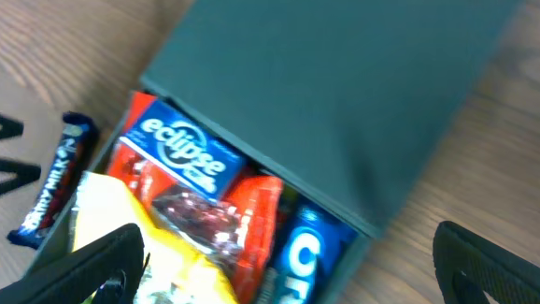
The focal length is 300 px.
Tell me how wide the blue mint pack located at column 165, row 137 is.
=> ~3.7 cm.
